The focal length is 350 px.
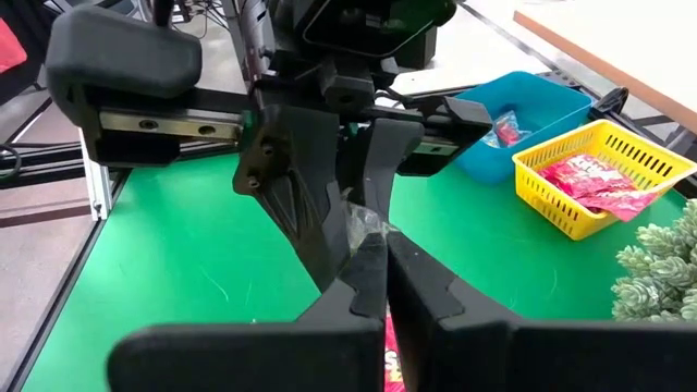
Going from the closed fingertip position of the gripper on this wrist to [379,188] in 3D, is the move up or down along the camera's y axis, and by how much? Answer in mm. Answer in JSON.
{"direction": "up", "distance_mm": 21}

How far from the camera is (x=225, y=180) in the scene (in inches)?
20.27

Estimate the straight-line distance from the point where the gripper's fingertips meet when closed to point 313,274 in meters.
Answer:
0.044

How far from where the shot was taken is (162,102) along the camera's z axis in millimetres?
128

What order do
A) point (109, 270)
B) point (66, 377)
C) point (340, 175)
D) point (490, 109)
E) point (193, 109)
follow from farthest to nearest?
1. point (490, 109)
2. point (109, 270)
3. point (66, 377)
4. point (340, 175)
5. point (193, 109)

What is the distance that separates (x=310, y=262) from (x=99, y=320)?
342mm

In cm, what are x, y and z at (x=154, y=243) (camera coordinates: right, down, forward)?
(-23.8, 5.9, 43.4)

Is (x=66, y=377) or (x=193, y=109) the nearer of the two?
(x=193, y=109)

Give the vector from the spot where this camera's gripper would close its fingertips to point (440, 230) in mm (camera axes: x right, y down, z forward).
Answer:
(99, 22, 304)

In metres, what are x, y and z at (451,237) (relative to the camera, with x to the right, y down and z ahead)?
(0.120, 0.049, 0.403)

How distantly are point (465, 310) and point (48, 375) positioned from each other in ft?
1.392

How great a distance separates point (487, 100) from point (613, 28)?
43.5 centimetres

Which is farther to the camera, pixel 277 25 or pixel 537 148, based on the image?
pixel 537 148

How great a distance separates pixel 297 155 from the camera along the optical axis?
0.133 m

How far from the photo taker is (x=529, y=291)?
1.139 ft

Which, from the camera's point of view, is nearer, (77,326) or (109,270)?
(77,326)

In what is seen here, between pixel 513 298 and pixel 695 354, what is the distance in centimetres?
34.6

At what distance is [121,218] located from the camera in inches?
18.54

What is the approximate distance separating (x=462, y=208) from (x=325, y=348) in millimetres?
426

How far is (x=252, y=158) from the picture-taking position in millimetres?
143

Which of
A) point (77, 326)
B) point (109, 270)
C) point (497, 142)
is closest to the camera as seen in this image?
point (77, 326)

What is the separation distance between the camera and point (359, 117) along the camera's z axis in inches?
6.20

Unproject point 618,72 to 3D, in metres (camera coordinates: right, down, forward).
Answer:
(0.471, -0.213, 0.605)

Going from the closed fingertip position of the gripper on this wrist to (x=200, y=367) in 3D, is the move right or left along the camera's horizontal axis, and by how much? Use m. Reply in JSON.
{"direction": "left", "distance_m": 0.025}

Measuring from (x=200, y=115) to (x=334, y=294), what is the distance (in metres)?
0.098

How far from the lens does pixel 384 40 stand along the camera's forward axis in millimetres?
144

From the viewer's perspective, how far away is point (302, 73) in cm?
14.3
